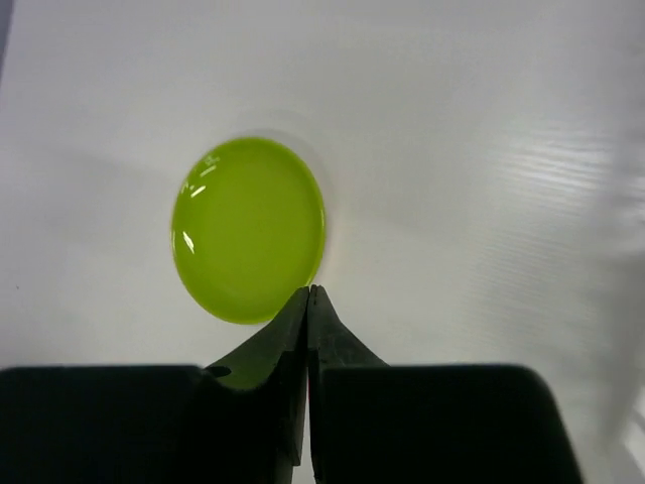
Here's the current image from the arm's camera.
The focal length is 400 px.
1. Point 584,141 is how far from the camera? Answer in a sentence.
From where the picture was taken, point 584,141 is about 25.8 cm away.
2. does point 220,164 sit further than 70 cm away from the lens
Answer yes or no.
No
3. I'd like to know the distance between point 220,164 and point 418,210. Answer in a sentence.
distance from point 220,164 to point 418,210 is roughly 17.8 cm
4. Depth estimate for point 418,210, please. Answer in a sentence.
Looking through the camera, point 418,210 is about 29.5 cm away.
5. Is point 548,24 out past 16 cm from the camera? Answer yes or no.
Yes
6. Point 155,233 is how far from the camera? Answer in a sentence.
The image puts point 155,233 at a depth of 38.5 cm.
